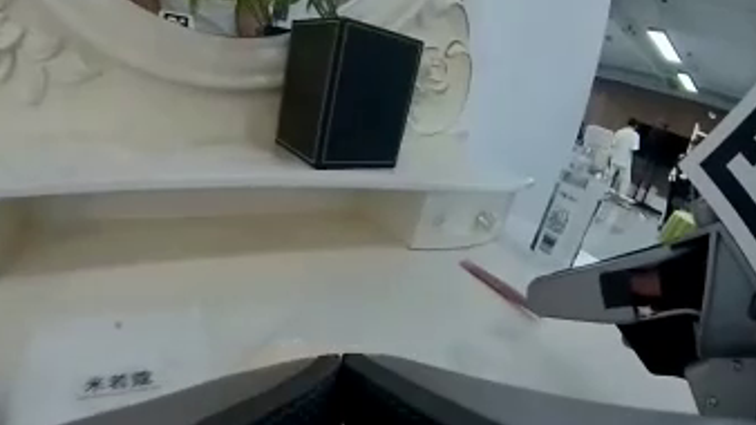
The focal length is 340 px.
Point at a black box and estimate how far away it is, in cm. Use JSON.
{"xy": [350, 83], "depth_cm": 25.1}
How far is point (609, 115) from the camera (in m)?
4.165
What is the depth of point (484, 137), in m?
0.514
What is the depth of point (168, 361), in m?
0.176
